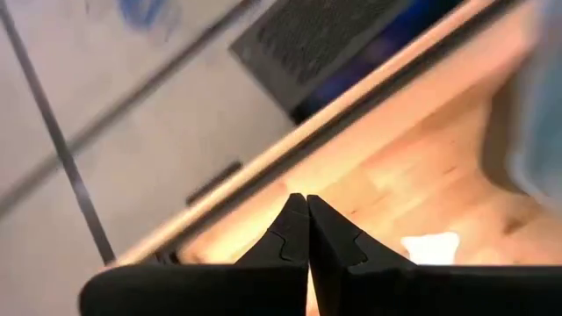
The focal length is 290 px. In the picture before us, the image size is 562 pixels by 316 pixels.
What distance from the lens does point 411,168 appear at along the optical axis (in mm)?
383

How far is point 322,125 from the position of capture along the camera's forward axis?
40.9 centimetres

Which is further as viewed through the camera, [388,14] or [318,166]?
[388,14]

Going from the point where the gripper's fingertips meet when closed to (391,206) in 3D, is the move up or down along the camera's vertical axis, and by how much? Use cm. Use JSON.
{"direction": "down", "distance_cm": 4.3}

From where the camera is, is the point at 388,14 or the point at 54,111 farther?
the point at 54,111

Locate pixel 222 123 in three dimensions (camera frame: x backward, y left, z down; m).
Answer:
(-1.339, 0.286, -0.176)

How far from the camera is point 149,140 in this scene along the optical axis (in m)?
1.429

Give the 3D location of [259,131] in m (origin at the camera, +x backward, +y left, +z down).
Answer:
(-1.286, 0.108, -0.133)

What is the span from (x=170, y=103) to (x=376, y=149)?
50.21 inches

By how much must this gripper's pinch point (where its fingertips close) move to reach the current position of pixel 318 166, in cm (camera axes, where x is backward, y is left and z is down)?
(-30.4, -4.1, -1.1)

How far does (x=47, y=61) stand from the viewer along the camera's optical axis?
5.583 feet

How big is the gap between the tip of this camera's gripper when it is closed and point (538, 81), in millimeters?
187

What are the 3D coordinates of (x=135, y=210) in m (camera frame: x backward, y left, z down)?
(-1.392, 0.727, 0.244)

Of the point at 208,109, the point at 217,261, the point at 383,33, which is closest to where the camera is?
the point at 217,261

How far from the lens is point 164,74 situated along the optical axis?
146.4cm

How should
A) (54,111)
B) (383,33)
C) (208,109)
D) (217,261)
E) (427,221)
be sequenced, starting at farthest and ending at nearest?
1. (54,111)
2. (208,109)
3. (383,33)
4. (217,261)
5. (427,221)

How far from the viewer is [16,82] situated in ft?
5.727

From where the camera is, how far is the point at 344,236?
72 millimetres

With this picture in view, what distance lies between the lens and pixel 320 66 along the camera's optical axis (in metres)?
0.637

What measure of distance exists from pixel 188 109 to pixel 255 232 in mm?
1123

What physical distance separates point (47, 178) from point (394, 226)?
6.184 feet

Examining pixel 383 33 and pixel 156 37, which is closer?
pixel 383 33

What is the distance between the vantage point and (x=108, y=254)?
1.396 meters

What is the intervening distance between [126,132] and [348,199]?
142.2 cm

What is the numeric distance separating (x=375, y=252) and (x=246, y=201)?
380 mm

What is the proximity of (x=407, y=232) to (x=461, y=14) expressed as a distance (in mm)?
303

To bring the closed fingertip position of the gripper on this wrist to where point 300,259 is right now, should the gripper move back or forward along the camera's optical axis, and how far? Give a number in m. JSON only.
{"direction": "back", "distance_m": 0.048}
